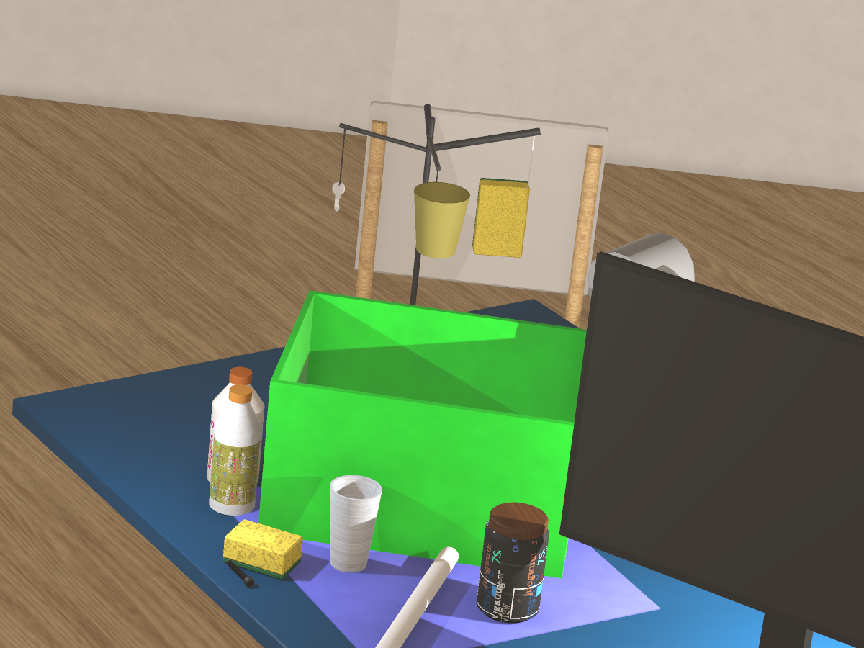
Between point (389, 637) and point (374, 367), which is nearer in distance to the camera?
point (389, 637)

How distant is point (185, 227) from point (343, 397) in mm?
2963

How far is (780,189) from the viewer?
6.947 meters

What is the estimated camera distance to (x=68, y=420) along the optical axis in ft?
12.325

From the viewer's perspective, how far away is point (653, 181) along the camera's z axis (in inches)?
272.16

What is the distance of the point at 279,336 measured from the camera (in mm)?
5827

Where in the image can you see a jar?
[513,562]

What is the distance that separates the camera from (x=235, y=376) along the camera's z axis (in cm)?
357.4

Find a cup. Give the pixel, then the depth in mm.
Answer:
[439,217], 3731 mm

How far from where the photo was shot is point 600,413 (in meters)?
3.235

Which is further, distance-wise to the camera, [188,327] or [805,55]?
[805,55]

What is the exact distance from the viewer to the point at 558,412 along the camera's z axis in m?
3.715

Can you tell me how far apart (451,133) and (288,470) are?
4.540ft

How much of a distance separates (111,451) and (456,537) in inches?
20.58

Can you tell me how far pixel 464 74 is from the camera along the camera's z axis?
692.1 centimetres

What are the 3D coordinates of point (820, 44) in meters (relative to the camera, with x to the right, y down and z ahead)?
(0.984, -0.708, 6.834)

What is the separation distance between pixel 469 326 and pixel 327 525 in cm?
36.7

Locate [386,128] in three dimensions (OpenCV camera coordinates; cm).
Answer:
(-8.0, -34.3, 473.3)

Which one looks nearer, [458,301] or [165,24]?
[458,301]
